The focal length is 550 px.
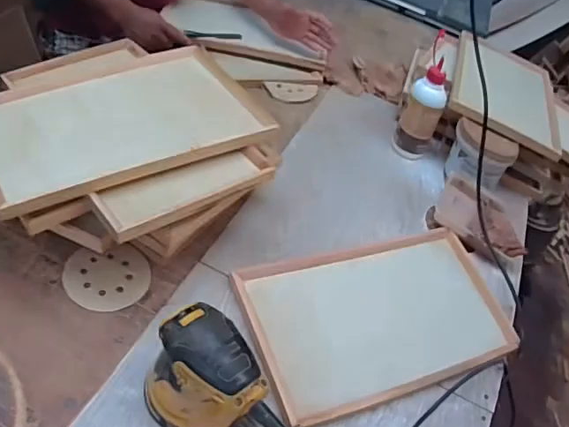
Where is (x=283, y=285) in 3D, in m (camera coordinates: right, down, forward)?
(-0.001, 0.100, 0.765)

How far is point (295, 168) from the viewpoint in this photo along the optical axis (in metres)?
0.95

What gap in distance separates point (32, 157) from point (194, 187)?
209 mm

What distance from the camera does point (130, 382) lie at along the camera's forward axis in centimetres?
60.9

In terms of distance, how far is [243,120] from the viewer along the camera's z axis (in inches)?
29.88

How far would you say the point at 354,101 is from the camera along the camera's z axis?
3.730ft

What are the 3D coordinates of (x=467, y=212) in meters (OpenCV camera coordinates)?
(0.328, -0.005, 0.929)

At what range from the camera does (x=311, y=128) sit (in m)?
1.04

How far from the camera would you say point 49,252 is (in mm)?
721

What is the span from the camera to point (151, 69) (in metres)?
0.80

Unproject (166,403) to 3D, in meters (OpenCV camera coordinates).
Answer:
(-0.125, 0.210, 0.567)

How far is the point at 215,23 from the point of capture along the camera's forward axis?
1168mm

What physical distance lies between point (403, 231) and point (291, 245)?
20.9cm

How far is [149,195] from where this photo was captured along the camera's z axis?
661mm
